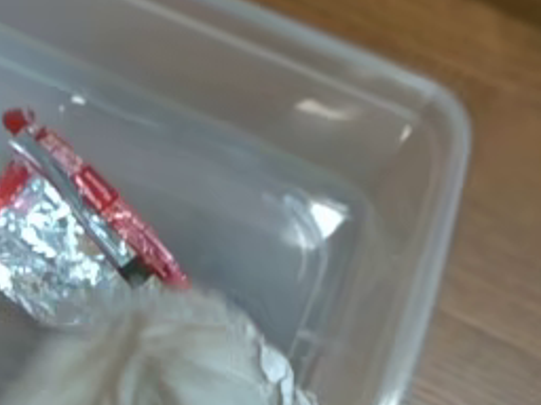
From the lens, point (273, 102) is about 27 centimeters away.
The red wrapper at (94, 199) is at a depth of 27 centimeters.
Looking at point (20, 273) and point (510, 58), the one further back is point (510, 58).
